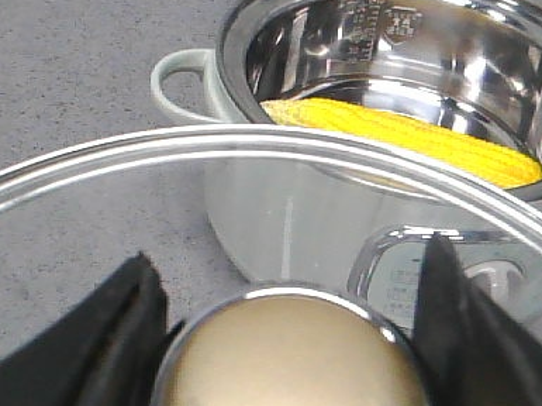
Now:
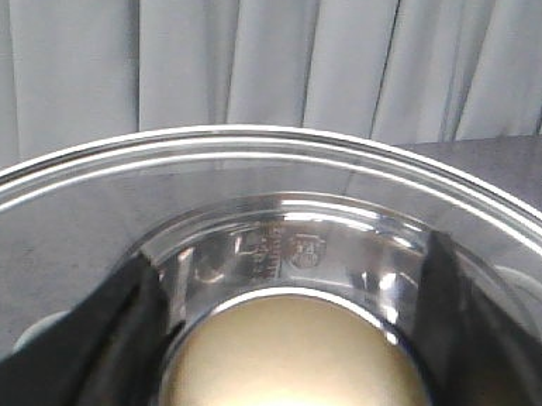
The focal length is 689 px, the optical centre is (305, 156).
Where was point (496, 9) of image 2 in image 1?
out of view
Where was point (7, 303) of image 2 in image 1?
[123, 70]
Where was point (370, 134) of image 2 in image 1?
out of view
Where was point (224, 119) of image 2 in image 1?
out of view
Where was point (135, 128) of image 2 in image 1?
out of view
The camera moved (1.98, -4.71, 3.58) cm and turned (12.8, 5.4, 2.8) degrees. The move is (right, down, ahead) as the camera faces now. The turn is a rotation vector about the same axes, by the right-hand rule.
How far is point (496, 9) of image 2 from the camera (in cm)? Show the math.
Same point in image 1: out of view, so can't triangulate
Estimated depth ~ 82.6 cm
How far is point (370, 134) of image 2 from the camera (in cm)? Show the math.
Same point in image 1: out of view, so can't triangulate
Estimated depth ~ 85.3 cm
